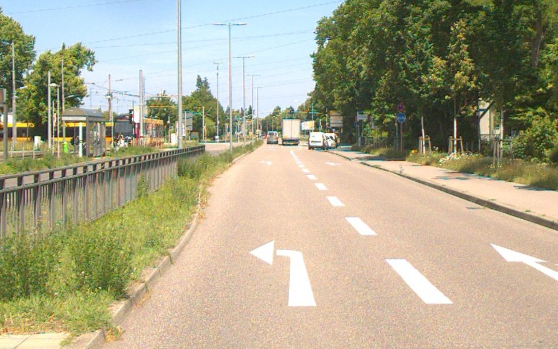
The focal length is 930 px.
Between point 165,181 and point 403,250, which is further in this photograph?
point 165,181

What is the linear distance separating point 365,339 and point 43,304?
8.22 feet

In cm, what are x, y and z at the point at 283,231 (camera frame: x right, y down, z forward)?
(6, 87, 1487)

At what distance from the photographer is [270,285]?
9.73 m

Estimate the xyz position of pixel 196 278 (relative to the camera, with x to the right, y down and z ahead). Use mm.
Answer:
(-887, 1061, 10017)

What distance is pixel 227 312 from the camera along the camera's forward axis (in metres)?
8.18

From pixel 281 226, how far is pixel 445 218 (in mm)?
3706

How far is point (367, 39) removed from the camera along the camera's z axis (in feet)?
255

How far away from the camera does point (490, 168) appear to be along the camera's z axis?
32.6 meters

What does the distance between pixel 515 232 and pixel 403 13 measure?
41043mm

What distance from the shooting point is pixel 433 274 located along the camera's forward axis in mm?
10396

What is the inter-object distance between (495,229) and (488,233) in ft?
3.07

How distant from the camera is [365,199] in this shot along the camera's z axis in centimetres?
2305

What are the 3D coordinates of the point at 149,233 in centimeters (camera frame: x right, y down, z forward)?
(-184, 79, 1325)

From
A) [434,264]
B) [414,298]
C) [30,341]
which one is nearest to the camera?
[30,341]

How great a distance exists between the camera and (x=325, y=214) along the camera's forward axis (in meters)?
18.3

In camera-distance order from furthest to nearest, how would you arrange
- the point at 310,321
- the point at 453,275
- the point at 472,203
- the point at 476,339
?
the point at 472,203 → the point at 453,275 → the point at 310,321 → the point at 476,339

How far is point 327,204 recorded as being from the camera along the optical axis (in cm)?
2108

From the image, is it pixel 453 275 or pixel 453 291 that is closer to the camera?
pixel 453 291

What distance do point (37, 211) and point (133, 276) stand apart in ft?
8.34

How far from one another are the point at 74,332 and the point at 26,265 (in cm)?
118

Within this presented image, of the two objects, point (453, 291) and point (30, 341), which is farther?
point (453, 291)

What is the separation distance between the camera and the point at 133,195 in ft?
60.1
